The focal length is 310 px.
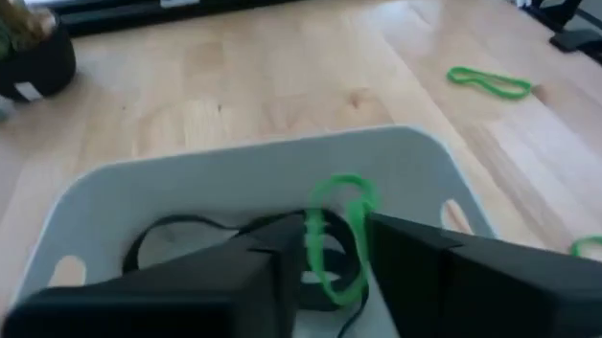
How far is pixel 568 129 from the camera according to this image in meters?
0.264

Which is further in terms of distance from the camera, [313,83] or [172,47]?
[172,47]

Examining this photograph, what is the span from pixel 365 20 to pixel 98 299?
416mm

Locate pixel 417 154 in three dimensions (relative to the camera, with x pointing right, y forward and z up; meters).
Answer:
(0.064, 0.169, 0.008)

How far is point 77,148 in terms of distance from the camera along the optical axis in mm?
282

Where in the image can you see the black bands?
[175, 230]

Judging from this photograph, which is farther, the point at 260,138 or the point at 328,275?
the point at 260,138

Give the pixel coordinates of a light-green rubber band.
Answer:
(334, 234)

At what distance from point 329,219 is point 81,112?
0.279 m

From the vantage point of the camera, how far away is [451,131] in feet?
0.886

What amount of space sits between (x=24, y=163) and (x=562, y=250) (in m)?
0.429

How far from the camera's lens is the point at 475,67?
32.1 cm

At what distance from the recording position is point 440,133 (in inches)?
10.60

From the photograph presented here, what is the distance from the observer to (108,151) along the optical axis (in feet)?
0.911

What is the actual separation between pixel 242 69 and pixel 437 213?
0.257 meters

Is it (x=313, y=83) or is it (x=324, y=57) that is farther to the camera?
(x=324, y=57)

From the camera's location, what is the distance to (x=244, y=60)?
0.350 m

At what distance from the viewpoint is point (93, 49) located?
0.380m

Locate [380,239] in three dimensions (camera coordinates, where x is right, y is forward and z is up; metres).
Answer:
(0.023, 0.089, -0.020)
